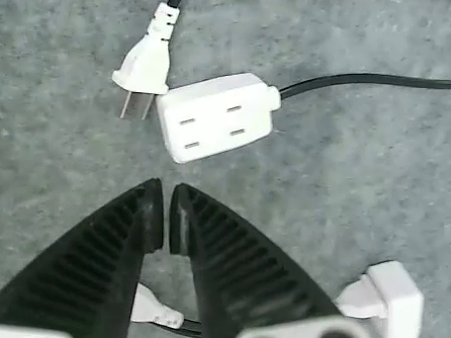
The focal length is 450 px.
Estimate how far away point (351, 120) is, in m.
0.236
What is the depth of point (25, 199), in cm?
23.2
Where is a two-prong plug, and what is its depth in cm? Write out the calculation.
Position in the image: (143, 70)
Endpoints: (130, 50), (167, 75)
Size in the image = sqrt((167 - 130)^2 + (75 - 50)^2) = 45 px
Real size: about 2.0 cm
Distance = focal length * real size / size in the image = 450 * 2.0 / 45 = 20.0 cm
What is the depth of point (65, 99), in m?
0.213
